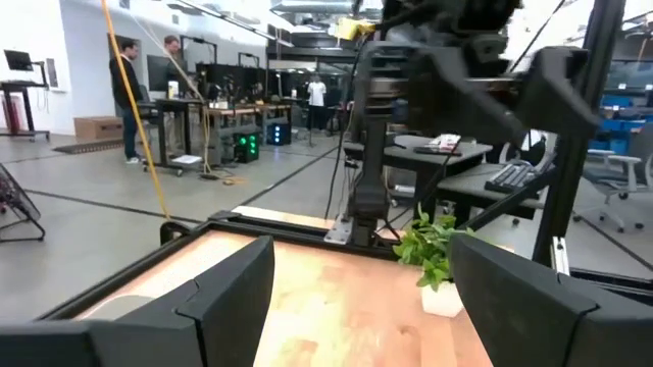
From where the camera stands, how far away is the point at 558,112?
0.709ft

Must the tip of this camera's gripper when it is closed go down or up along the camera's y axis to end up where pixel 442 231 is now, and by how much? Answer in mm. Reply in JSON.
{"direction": "down", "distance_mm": 50}

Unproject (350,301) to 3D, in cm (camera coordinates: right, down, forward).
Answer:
(3.6, 19.6, 56.5)

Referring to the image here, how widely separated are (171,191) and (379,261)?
3.584 m

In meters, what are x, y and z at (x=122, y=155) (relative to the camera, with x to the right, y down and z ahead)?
(-3.217, -0.494, 5.112)

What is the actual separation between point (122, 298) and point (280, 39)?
589.8 cm

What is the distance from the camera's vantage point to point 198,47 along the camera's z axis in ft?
17.111

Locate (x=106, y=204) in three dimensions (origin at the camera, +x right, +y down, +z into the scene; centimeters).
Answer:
(-219.2, 17.1, 322.4)

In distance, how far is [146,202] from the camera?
11.048 ft

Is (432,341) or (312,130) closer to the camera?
(432,341)

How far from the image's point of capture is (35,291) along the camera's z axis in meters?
1.893

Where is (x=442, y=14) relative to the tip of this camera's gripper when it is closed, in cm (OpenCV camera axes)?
(7.7, -15.2, 14.4)

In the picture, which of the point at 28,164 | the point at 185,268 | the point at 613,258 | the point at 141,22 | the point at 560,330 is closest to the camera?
the point at 560,330

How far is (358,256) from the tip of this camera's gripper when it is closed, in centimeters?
63.1

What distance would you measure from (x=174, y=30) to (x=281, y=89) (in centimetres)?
190.5

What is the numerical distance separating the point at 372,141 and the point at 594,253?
3.025 metres

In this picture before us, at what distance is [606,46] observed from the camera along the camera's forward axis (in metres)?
0.535

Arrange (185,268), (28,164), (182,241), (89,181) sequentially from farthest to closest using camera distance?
1. (28,164)
2. (89,181)
3. (182,241)
4. (185,268)

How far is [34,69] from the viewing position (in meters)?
5.100

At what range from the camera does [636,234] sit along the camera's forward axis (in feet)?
10.449

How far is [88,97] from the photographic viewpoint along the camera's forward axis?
549.5 cm

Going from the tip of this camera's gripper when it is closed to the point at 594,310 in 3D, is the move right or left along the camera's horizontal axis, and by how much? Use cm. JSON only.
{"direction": "right", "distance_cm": 3.6}

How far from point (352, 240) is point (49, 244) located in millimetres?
2713

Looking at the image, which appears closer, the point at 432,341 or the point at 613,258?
the point at 432,341

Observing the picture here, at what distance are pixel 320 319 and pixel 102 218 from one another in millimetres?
3129

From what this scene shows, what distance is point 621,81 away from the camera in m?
4.188

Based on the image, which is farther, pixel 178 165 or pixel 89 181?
pixel 178 165
